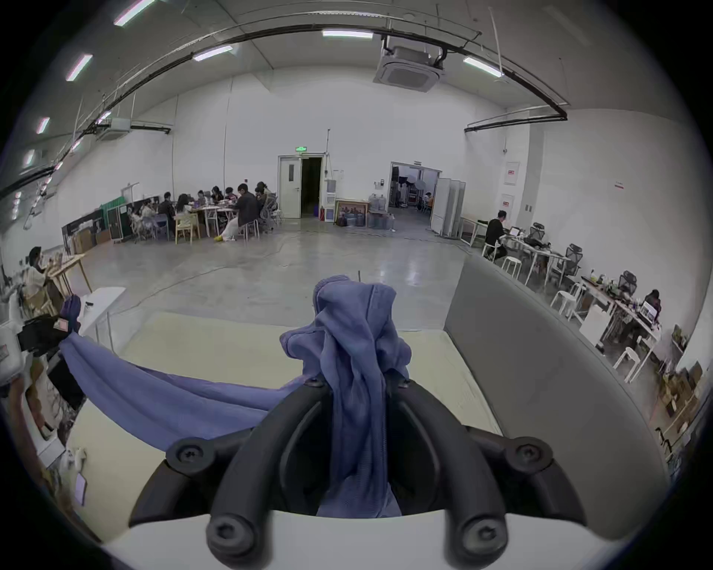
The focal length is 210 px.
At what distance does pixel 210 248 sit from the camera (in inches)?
146.20

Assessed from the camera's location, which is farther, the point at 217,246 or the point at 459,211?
the point at 459,211

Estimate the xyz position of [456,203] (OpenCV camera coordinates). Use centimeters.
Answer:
(301.3, -244.4, 558.5)

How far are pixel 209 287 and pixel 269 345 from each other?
6.718 feet

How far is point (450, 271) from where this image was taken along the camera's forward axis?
3621mm

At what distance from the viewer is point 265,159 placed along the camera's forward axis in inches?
219.00

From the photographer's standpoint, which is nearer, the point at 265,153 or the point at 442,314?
the point at 442,314

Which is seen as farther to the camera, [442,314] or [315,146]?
[315,146]

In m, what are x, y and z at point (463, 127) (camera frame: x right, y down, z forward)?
(3.652, -5.403, 5.288)

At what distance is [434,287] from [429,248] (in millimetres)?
2095

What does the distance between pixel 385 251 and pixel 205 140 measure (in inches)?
282.28

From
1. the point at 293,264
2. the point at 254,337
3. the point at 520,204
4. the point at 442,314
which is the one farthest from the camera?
the point at 520,204

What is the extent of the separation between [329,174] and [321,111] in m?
2.14

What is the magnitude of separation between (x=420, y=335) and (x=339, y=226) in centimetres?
535.5

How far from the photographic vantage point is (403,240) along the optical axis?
5.23 m

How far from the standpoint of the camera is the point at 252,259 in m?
3.31

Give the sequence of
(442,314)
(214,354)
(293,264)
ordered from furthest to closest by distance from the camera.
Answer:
(293,264)
(442,314)
(214,354)

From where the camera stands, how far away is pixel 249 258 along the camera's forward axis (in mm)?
3329

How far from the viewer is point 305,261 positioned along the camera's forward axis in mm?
3409

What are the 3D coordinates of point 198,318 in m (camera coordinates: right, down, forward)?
(-0.988, 0.211, 1.077)

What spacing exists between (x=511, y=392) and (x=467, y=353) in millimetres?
350

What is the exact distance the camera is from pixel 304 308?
219.6cm

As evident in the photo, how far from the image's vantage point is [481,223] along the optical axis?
5.05m
